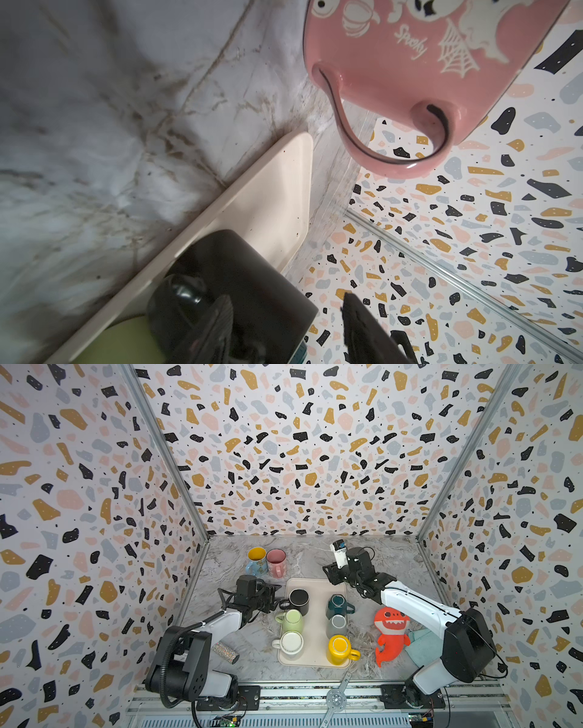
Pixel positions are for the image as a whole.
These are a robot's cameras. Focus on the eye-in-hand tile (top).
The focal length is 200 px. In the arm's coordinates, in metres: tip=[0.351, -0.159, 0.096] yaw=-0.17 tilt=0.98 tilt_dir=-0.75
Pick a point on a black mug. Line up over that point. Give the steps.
Black mug: at (246, 283)
Where the gripper would land: (175, 204)
Error right in the picture ≈ -0.001 m
Error up in the picture ≈ -0.035 m
Picture right, in the arm's axes = (cos(yaw), sin(yaw)) = (cos(-0.17), sin(-0.17)) = (0.986, -0.169)
Picture up, in the arm's axes = (-sin(yaw), cos(yaw)) = (0.169, 0.986)
Move = error right · picture right + error up · picture up = -0.001 · (0.986, -0.169) + (-0.035) · (0.169, 0.986) = (-0.007, -0.034) m
Goal = tip + move = (0.351, -0.159) + (-0.007, -0.034) = (0.344, -0.193) m
Distance to move = √((-0.007)² + (-0.034)²) = 0.035 m
Lined up before the move (within 0.02 m)? 0.035 ≥ 0.02, so no
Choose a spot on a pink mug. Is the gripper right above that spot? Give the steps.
Pink mug: at (410, 63)
Where the gripper would land: (175, 204)
Error right in the picture ≈ 0.118 m
Error up in the picture ≈ 0.057 m
Picture right, in the arm's axes = (cos(yaw), sin(yaw)) = (cos(-0.17), sin(-0.17)) = (0.986, -0.169)
Picture up, in the arm's axes = (-sin(yaw), cos(yaw)) = (0.169, 0.986)
Move = error right · picture right + error up · picture up = 0.118 · (0.986, -0.169) + 0.057 · (0.169, 0.986) = (0.126, 0.036) m
Goal = tip + move = (0.351, -0.159) + (0.126, 0.036) = (0.477, -0.123) m
Distance to move = √(0.126² + 0.036²) = 0.131 m
Lined up (within 0.02 m)? 0.131 ≥ 0.02, so no
